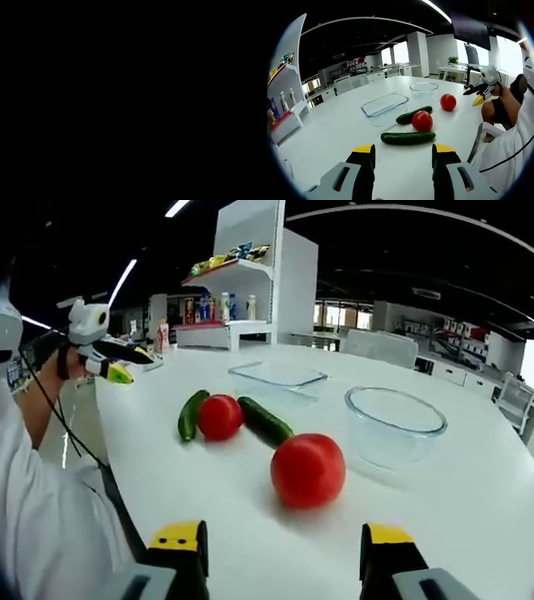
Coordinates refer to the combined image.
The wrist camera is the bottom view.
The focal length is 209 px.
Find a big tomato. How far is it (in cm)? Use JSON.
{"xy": [307, 470], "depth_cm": 17.2}
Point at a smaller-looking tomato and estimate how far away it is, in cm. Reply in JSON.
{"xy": [220, 416], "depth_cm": 28.3}
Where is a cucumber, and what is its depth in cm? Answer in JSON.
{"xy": [265, 422], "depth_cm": 30.9}
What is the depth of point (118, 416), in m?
0.354
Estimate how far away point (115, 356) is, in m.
0.287
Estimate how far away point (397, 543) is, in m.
0.074
